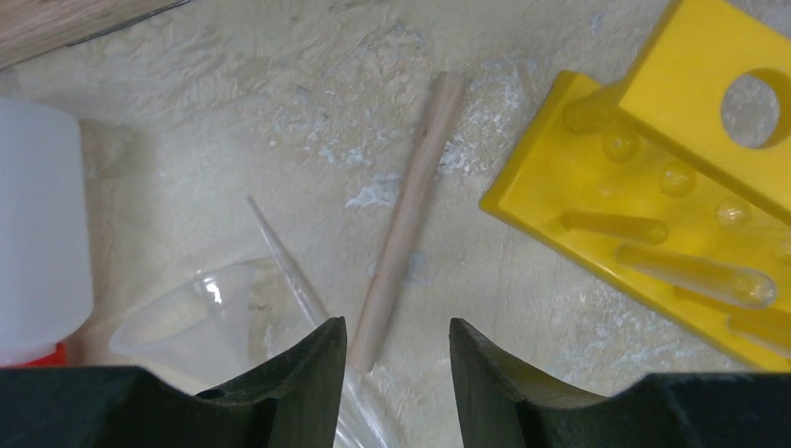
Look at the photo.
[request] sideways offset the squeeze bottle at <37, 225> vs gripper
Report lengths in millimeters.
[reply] Left 157 millimeters
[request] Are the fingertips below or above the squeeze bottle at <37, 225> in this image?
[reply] Below
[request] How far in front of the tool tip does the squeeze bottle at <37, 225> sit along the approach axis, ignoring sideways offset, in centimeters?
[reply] 4.8 centimeters
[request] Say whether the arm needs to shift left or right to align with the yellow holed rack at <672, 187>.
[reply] Right
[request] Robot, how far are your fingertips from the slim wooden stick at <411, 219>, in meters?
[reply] 0.072 meters
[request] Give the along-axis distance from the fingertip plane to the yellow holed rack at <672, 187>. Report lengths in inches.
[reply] 2.6 inches
